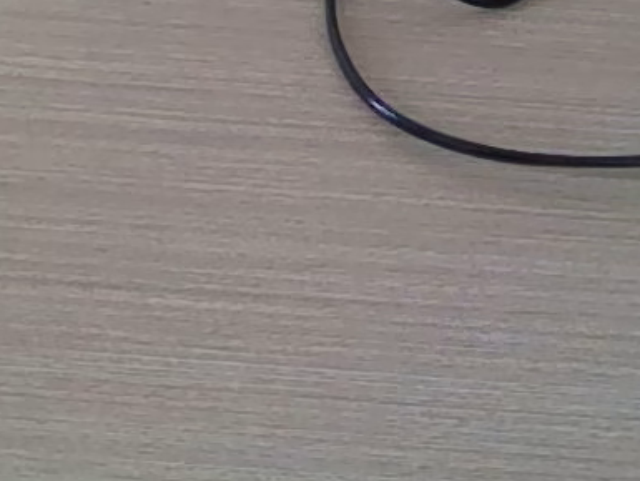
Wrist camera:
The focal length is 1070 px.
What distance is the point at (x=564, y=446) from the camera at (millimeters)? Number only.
269

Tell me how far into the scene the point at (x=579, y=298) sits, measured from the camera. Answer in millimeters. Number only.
293

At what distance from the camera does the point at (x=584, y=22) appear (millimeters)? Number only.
356

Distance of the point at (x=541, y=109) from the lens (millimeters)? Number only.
333

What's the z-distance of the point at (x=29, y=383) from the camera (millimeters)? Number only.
266

